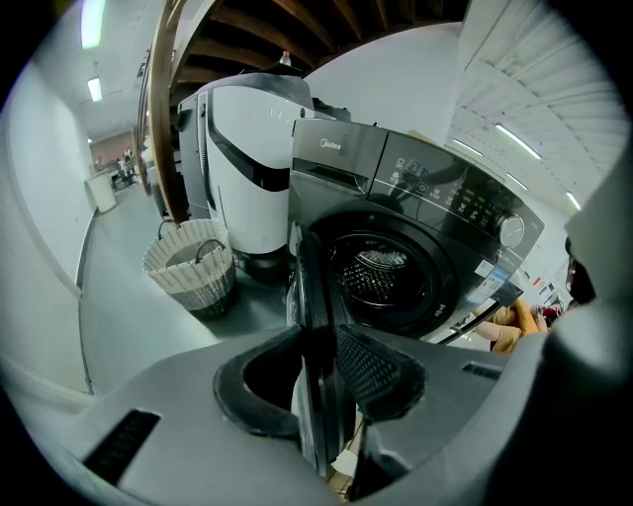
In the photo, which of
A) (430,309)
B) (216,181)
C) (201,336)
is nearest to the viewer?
(430,309)

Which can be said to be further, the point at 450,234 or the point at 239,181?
the point at 239,181

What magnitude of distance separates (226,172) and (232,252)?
0.496 meters

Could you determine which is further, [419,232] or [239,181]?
[239,181]

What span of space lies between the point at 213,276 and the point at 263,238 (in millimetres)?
293

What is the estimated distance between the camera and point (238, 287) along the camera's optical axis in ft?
2.811

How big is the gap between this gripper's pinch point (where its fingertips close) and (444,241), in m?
0.283

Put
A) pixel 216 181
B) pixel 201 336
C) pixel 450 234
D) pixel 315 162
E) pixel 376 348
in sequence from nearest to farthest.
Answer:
pixel 376 348
pixel 450 234
pixel 315 162
pixel 216 181
pixel 201 336

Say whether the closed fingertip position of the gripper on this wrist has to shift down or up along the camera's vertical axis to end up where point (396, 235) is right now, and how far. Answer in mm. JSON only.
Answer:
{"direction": "up", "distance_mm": 90}

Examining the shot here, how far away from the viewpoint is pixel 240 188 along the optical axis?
552mm

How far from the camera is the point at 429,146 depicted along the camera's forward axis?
18.0 cm

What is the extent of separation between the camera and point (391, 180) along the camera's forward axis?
239 mm

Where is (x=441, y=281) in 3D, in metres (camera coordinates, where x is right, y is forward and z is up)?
(0.290, 0.290, -0.067)

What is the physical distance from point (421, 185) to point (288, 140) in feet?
1.896

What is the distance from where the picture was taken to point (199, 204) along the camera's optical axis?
26.66 inches

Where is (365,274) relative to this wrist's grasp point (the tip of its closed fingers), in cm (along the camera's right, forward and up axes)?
(24.3, 65.9, -6.2)

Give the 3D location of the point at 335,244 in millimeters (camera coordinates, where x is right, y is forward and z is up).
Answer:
(47, 395, 21)

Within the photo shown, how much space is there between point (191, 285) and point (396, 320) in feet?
2.601

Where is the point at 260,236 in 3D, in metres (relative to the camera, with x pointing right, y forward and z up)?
(-0.284, 0.706, 0.079)

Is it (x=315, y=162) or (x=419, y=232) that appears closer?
(x=419, y=232)

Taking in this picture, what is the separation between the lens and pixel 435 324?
1.188 feet

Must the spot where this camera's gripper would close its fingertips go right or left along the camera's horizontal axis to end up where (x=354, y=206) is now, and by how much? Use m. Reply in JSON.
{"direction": "right", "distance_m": 0.068}

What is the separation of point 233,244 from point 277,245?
24.3cm

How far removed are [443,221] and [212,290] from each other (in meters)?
0.818

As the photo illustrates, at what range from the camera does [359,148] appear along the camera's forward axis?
0.769ft

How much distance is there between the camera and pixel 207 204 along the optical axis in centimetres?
64.0

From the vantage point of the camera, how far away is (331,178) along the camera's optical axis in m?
0.293
